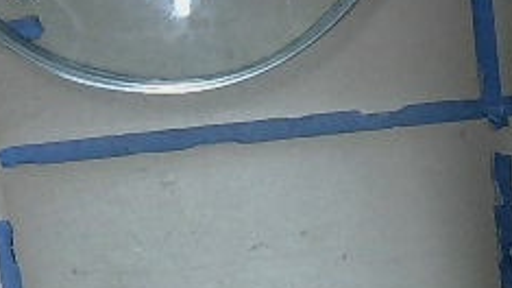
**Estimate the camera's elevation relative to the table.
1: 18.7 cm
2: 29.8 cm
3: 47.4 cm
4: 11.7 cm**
3

